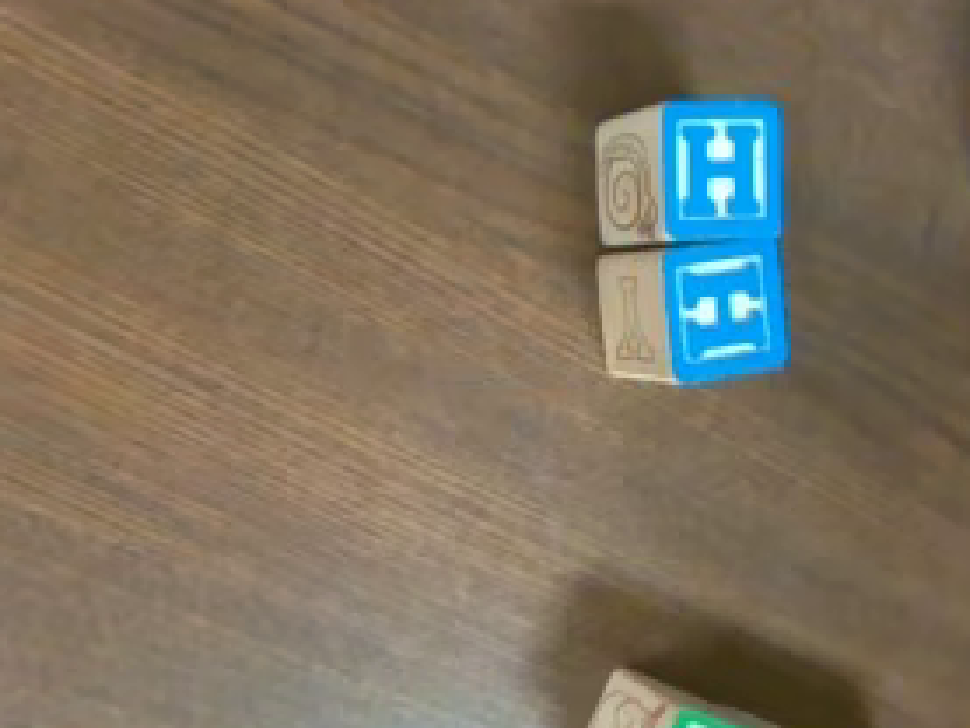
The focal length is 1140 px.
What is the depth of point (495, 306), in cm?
27.5
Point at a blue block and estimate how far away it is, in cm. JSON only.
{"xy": [719, 278], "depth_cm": 25.6}
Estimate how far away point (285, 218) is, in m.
0.260
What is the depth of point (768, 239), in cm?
25.9
